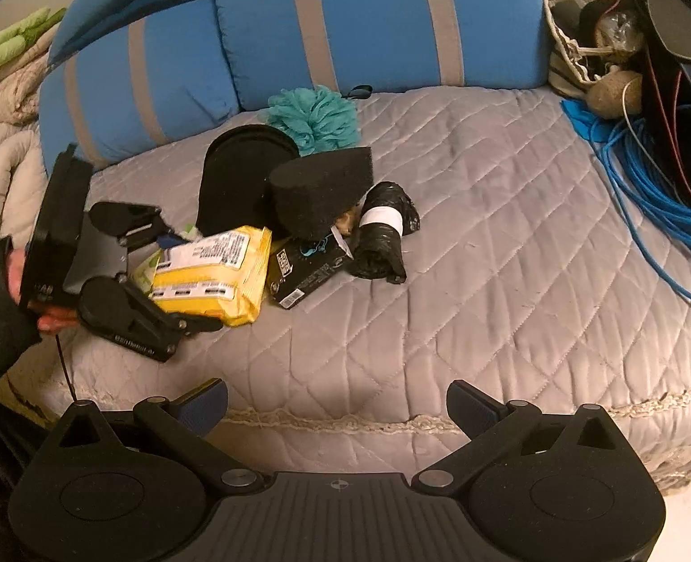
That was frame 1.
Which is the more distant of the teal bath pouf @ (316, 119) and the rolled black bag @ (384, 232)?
The teal bath pouf.
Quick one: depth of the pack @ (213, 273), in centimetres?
27.4 cm.
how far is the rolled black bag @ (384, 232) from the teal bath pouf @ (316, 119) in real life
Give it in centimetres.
21.4 cm.
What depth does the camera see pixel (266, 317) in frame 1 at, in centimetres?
29.2 cm.
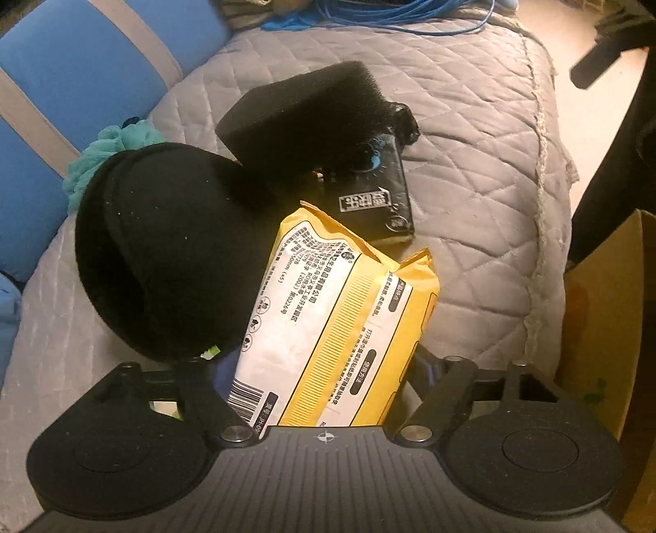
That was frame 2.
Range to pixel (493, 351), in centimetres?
14.8 cm.
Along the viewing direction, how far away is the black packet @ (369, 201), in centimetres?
16.7 cm.
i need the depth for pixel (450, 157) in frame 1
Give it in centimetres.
37.4 cm.
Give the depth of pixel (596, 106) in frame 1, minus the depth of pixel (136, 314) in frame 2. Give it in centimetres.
21.1 cm.
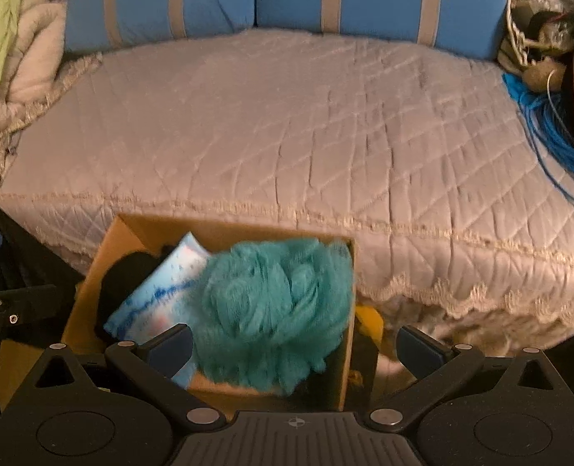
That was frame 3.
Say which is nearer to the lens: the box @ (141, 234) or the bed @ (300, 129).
The box.
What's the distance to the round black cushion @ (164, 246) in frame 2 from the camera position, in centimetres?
13.3 cm.
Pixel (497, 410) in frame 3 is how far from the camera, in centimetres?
4.8 cm.
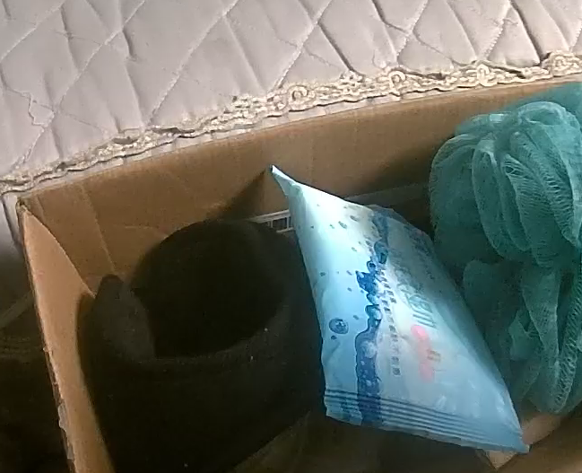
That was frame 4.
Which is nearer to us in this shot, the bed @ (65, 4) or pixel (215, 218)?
Pixel (215, 218).
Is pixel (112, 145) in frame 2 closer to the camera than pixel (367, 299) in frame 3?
Yes.
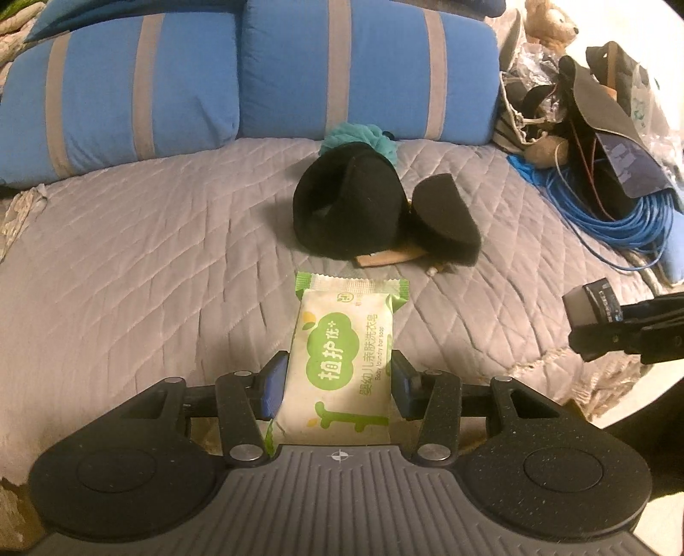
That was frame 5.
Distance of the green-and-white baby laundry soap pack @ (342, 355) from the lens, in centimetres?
14.0 cm.
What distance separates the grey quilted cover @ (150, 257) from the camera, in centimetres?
33.9 cm.
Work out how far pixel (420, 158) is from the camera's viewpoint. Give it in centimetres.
56.4 cm.
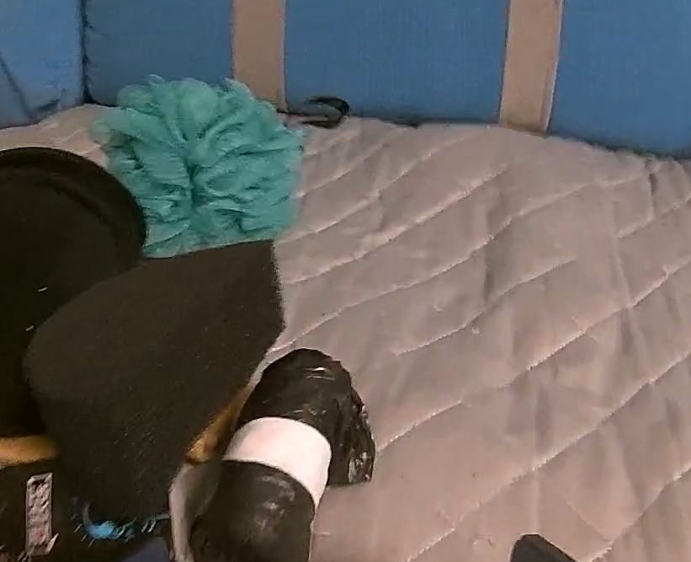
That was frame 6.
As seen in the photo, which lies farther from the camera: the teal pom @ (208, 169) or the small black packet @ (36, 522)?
The teal pom.
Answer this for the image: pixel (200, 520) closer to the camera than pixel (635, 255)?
Yes.
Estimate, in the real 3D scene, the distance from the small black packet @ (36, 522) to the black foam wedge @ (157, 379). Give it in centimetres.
7.1 cm.
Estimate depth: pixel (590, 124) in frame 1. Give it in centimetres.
36.9 cm.
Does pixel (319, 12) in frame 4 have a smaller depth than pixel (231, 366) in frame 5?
No.
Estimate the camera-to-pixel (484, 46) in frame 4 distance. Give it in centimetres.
37.0 cm.
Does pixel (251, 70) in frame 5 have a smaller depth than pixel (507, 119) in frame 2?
No.
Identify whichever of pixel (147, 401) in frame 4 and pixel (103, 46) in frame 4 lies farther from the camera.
Pixel (103, 46) in frame 4.
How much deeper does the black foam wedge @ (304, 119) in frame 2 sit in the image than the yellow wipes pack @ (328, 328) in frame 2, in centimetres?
2.5 cm.
